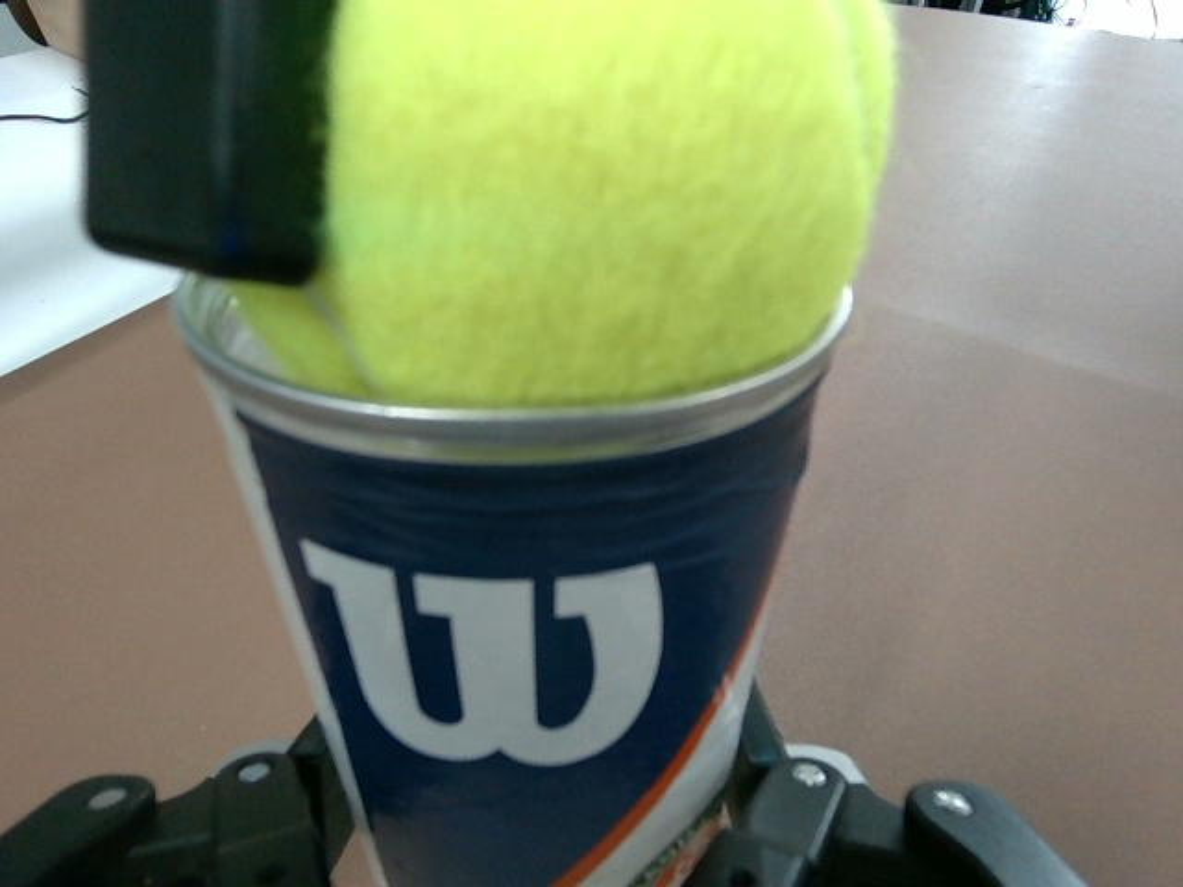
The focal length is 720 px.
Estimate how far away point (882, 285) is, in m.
0.465
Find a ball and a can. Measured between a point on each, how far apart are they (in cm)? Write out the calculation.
Ball: pixel (592, 183), depth ~ 5.7 cm
Can: pixel (536, 629), depth ~ 7.5 cm
Gap across the image ~ 4.0 cm
Depth gap = 7.5 - 5.7 = 1.8 cm
Total distance = sqrt(gap across the image**2 + depth gap**2) = sqrt(4.0**2 + 1.8**2) = 4.4 cm
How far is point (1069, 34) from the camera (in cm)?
88.6
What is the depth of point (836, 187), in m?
0.062
